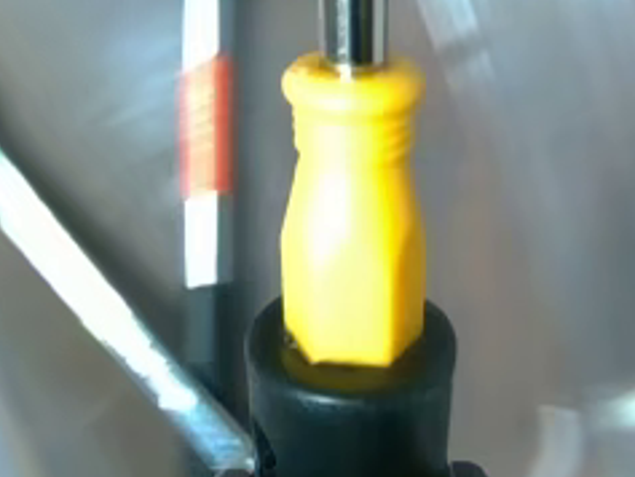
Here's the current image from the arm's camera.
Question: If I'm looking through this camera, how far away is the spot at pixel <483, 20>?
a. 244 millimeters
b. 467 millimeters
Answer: a

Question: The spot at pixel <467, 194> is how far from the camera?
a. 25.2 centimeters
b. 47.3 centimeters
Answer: a

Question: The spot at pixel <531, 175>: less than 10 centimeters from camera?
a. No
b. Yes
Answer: a

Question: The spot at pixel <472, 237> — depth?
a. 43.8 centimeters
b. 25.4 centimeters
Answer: b

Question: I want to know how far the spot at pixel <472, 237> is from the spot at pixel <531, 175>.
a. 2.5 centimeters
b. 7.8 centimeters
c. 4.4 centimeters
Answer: a

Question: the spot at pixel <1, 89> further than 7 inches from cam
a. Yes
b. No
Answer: a

